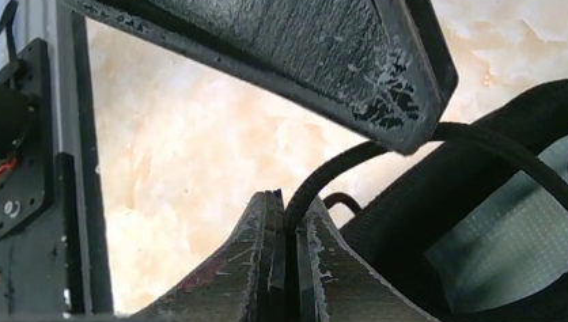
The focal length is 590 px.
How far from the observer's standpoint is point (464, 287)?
216mm

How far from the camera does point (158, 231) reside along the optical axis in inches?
15.59

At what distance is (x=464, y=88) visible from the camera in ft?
0.971

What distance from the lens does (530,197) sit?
0.672 ft

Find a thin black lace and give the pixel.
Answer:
[491,141]

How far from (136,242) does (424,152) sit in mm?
213

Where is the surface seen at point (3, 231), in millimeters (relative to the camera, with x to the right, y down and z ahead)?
(-228, 57, 488)

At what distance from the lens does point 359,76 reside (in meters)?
0.109

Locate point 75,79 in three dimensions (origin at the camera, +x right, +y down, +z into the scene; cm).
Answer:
(-18.6, -7.3, 52.9)

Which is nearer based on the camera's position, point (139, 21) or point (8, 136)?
point (139, 21)

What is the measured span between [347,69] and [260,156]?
25.6 cm

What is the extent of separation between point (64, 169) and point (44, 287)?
0.309 ft

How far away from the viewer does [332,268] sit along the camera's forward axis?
9.6 cm

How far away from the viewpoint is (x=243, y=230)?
0.381 ft

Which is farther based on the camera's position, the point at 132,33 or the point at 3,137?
the point at 3,137

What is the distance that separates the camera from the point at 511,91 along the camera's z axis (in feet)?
0.920

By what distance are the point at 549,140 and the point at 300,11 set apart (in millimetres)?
84

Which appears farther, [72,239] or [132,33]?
[72,239]
